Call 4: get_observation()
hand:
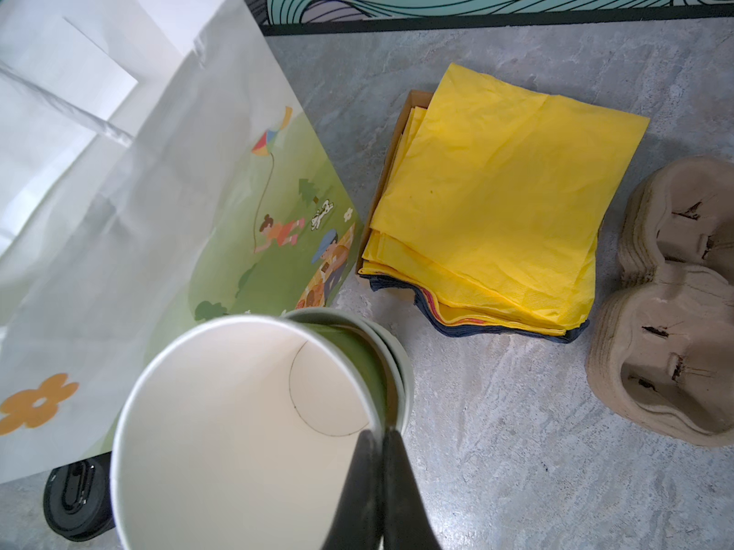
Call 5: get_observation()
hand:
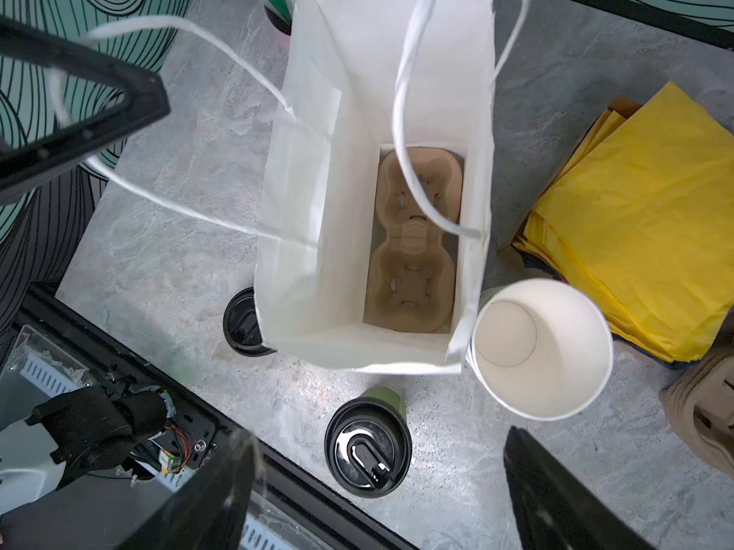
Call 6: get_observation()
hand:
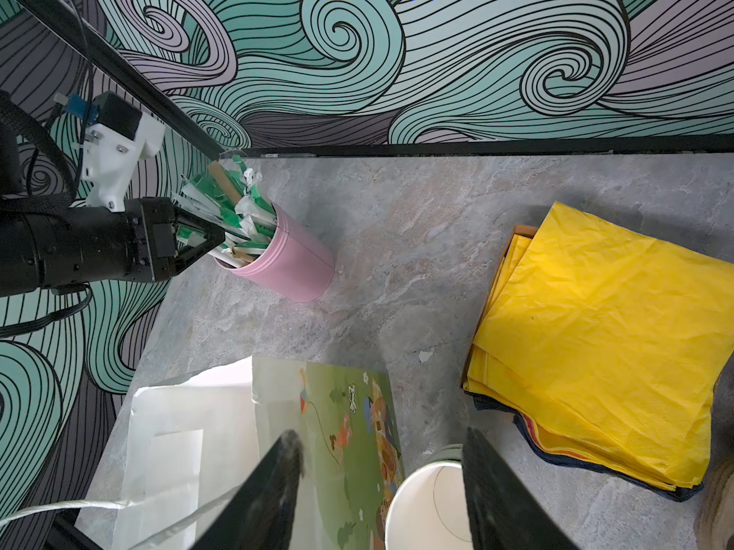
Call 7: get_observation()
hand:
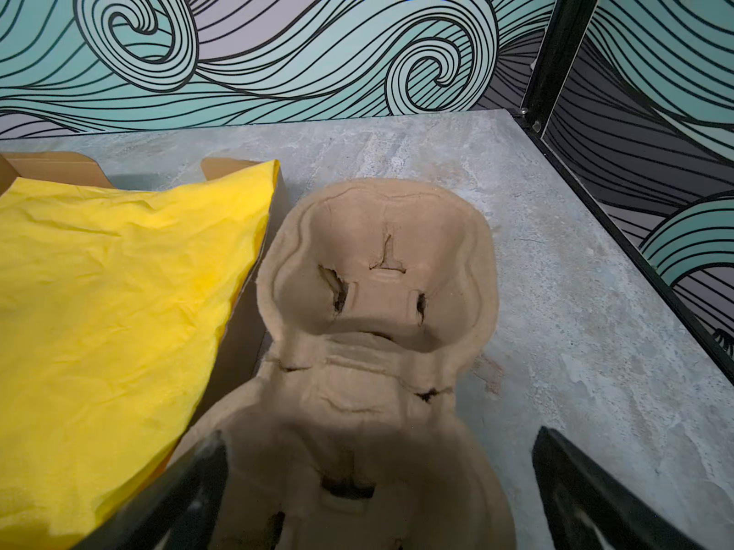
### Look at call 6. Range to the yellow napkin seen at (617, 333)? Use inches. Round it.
13 in.

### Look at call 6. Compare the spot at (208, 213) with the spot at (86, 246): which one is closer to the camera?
The spot at (86, 246) is nearer the lens.

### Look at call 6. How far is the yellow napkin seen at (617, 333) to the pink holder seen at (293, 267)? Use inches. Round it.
Best guess: 16 in.

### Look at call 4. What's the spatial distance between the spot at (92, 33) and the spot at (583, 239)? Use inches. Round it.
Best guess: 14 in.

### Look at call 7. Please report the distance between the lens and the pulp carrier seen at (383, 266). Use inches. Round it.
8 in or so.

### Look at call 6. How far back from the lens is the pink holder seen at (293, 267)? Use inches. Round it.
Around 17 in.

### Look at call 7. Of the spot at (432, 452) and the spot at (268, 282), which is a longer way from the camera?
It would be the spot at (268, 282).

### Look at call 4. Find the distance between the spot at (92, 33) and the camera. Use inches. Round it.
6 in or so.

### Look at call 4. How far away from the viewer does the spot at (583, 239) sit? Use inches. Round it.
Its depth is about 11 in.

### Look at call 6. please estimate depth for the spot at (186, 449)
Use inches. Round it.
Maybe 10 in.

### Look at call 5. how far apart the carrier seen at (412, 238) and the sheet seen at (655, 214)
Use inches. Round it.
About 11 in, straight-line.

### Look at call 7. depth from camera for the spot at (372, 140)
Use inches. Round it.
Close to 14 in.

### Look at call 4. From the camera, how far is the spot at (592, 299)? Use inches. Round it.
Around 10 in.

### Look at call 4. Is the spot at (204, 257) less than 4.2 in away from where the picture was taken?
No.

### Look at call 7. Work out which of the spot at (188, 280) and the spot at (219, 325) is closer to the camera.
Should be the spot at (219, 325).

